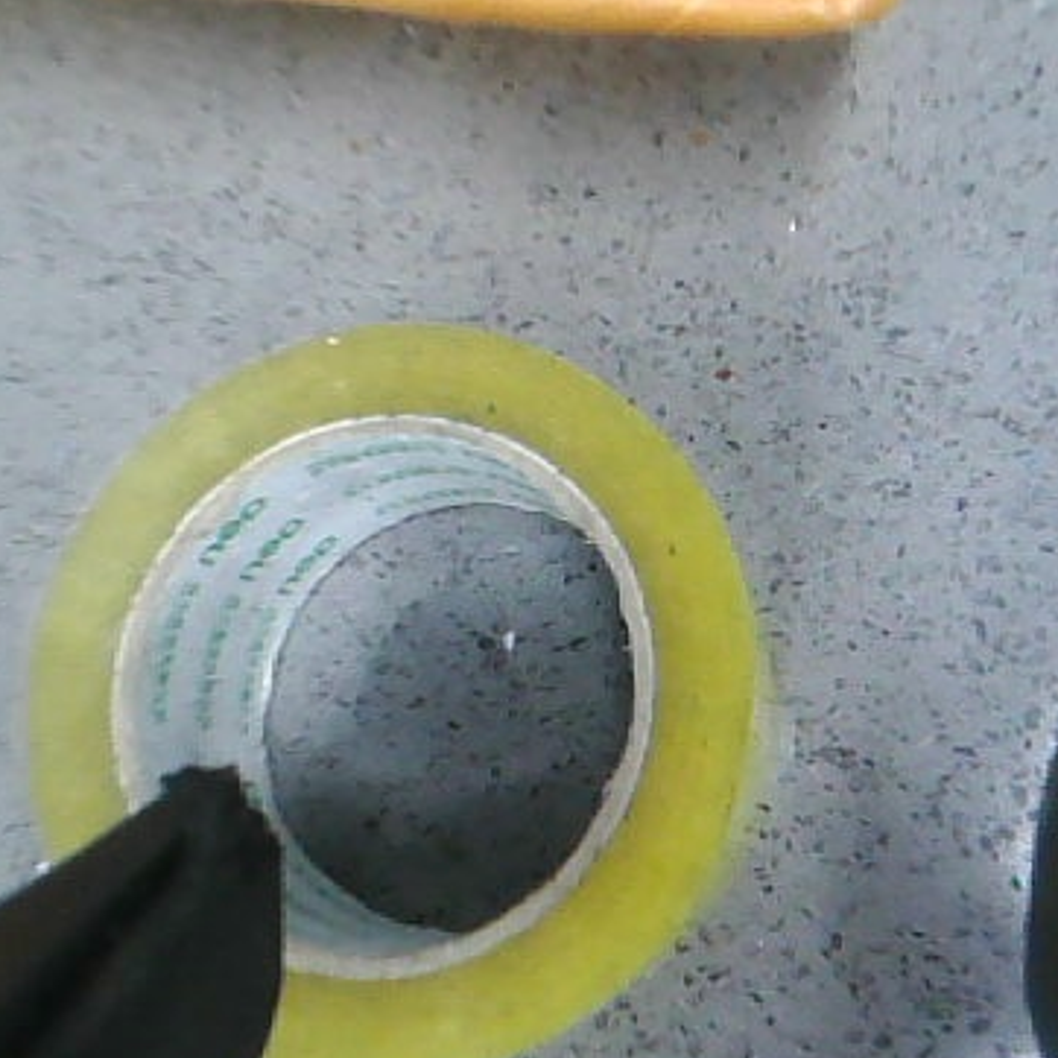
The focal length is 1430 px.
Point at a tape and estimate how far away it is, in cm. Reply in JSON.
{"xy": [363, 431], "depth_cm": 22.0}
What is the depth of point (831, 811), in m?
0.246
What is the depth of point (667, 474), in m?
0.211
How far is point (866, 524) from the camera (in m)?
0.254
